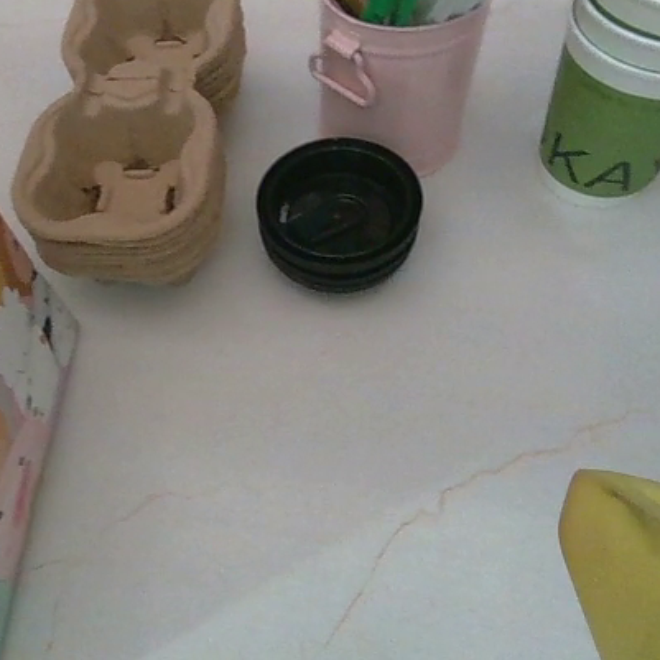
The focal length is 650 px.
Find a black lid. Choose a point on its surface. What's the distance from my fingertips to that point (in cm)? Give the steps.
Where the fingertips would meet: pixel (244, 499), depth ≈ 9.4 cm
Black lid: pixel (338, 214), depth ≈ 36.9 cm
Ahead = object depth - fingertip depth = 36.9 - 9.4 = 27.5 cm
Right of the fingertips ≈ 5.7 cm
Down from the fingertips ≈ -6.4 cm
Straight-line distance = sqrt(ahead^2 + right^2 + down^2) = sqrt(27.5^2 + 5.7^2 + (-6.4)^2) = 28.8 cm
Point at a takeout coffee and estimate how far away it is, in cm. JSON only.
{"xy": [650, 46], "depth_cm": 28.1}
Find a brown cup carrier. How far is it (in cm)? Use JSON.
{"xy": [142, 127], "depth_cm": 36.7}
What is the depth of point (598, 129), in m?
0.331
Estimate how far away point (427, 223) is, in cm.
39.0
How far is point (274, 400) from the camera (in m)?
0.339
